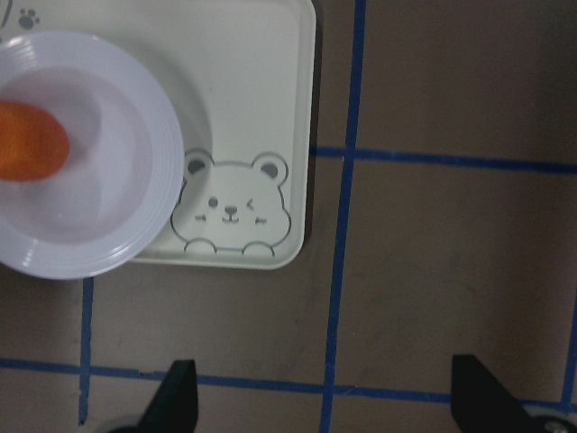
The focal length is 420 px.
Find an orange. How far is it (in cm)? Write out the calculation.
Pixel: (34, 146)
Edges: (34, 106), (34, 179)
Size in the image = 179 - 106 = 73 px
Real size ~ 6.3 cm
Depth = focal length * real size / size in the image = 420 * 6.3 / 73 = 36.2 cm
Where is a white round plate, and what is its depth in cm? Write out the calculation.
Pixel: (73, 225)
Edges: (91, 35), (91, 275)
Size in the image = 275 - 35 = 240 px
Real size ~ 21.4 cm
Depth = focal length * real size / size in the image = 420 * 21.4 / 240 = 37.5 cm
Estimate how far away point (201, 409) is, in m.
0.417
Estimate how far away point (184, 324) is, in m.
0.411
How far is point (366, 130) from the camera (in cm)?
39.4
